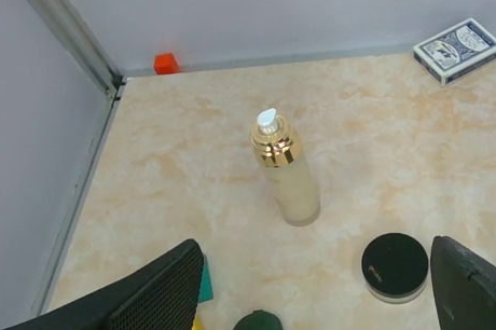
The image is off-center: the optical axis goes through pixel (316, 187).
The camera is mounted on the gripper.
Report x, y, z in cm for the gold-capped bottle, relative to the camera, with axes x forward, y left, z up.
(38.8, 3.4, 4.0)
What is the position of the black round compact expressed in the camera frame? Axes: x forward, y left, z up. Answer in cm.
(43.4, -7.4, -6.8)
